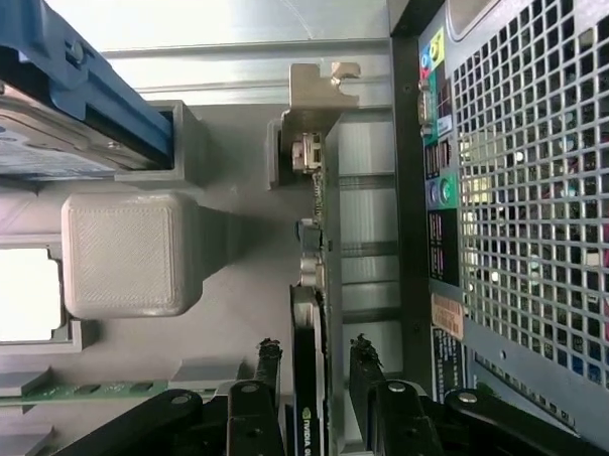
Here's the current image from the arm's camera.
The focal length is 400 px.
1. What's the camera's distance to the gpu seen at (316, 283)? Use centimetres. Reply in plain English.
Close to 16.0 cm.
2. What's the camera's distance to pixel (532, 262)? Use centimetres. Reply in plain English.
Close to 12.8 cm.
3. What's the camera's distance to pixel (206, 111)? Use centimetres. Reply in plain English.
Close to 22.7 cm.
